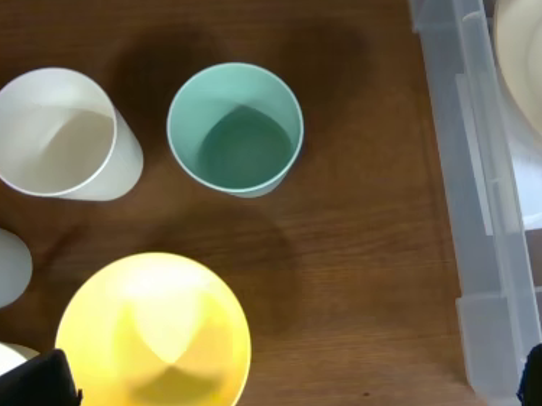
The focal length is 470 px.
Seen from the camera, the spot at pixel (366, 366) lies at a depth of 326 mm.
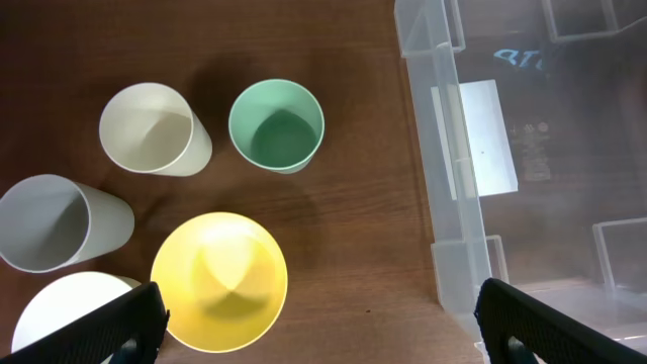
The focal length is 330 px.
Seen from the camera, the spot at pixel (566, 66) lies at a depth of 362 mm.
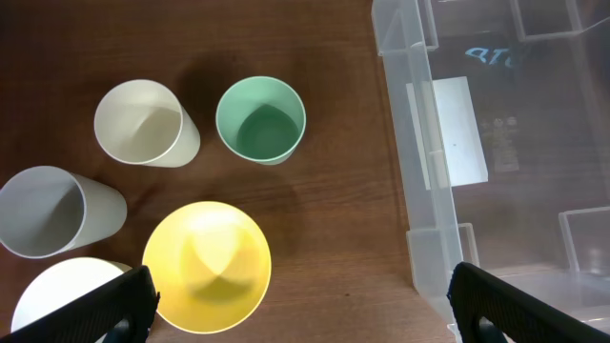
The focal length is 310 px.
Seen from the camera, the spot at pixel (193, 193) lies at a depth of 343 mm.
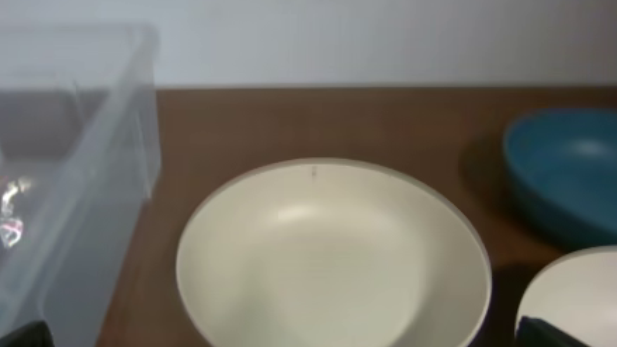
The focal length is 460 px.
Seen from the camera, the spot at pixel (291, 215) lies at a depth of 383 mm.
